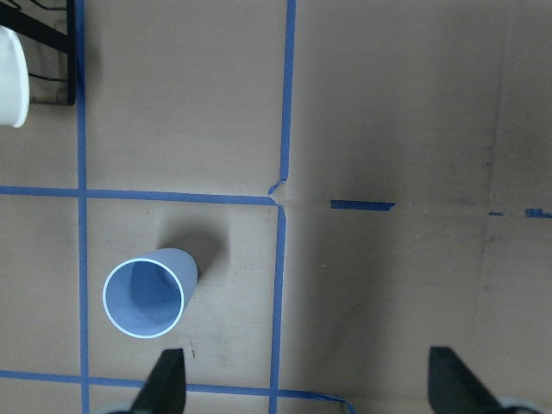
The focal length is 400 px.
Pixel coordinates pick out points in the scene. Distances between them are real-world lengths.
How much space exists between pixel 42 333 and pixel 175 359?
0.466 metres

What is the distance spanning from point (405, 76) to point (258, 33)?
0.172m

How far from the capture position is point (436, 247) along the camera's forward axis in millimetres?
466

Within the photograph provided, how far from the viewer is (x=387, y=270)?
1.549ft

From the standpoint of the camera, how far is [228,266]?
1.579ft

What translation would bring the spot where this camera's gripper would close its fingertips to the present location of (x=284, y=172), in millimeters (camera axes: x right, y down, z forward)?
(-7, -99, 304)

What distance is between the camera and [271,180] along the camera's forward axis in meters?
0.467

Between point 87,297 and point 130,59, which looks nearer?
point 130,59

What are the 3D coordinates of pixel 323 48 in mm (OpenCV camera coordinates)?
(48, -177, 446)

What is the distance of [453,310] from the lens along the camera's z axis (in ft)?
1.555

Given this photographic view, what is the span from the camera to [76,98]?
0.465 meters

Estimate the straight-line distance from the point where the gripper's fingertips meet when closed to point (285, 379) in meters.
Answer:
0.368

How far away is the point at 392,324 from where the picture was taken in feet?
1.573

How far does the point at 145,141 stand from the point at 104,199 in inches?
3.39

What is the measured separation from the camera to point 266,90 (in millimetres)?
455

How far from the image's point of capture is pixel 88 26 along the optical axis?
1.491ft

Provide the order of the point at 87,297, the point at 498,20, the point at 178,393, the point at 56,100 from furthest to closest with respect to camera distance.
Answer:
the point at 87,297 > the point at 56,100 > the point at 498,20 > the point at 178,393

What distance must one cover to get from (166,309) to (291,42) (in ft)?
1.082

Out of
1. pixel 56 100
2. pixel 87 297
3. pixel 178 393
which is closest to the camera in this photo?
pixel 178 393

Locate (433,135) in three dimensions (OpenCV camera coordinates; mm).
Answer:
(174, -80, 452)

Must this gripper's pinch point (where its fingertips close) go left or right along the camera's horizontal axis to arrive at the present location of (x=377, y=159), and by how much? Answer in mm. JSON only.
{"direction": "right", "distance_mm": 100}

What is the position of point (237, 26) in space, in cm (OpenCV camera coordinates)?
(-4.7, -20.2, 44.7)

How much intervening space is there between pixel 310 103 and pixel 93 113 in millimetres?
254

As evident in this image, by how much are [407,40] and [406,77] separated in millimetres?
39

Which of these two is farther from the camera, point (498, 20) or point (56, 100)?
point (56, 100)

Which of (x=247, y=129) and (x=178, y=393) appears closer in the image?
(x=178, y=393)

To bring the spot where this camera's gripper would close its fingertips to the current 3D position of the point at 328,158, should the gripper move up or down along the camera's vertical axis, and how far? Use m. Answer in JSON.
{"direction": "up", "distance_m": 0.114}
